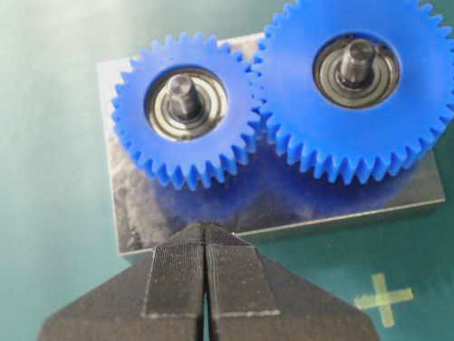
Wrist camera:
Query: Ranking the thin silver shaft at pixel (186,104) and the grey rectangular metal plate at pixel (270,201) by distance from the camera, which comes out farther? Reply in plain English.
Result: The farther one is the grey rectangular metal plate.
Query: Would you mind estimating how wide the thin silver shaft at pixel (186,104) is (m)? Reply in plain English.
Result: Close to 0.011 m.
Query: Measure the thin silver shaft at pixel (186,104) for me, longest side. In m, please. Reply in plain English.
Result: I'd put the thin silver shaft at pixel (186,104) at 0.019 m.
Query: Checking: how far is the grey rectangular metal plate at pixel (270,201) from the thin silver shaft at pixel (186,104) (m)? Reply in plain English.
Result: 0.063 m
